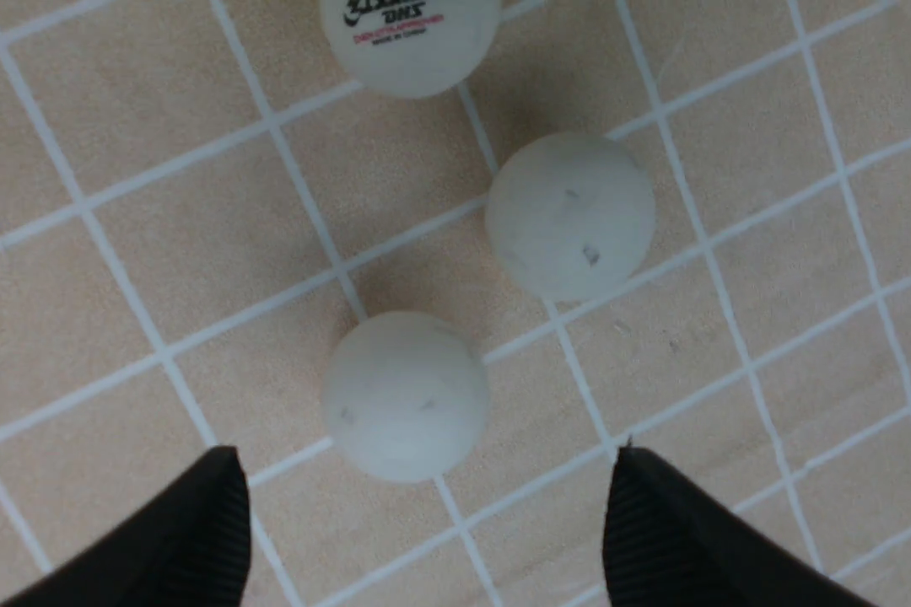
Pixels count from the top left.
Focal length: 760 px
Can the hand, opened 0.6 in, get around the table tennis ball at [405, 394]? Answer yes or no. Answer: no
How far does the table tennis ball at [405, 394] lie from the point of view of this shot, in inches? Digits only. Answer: 6
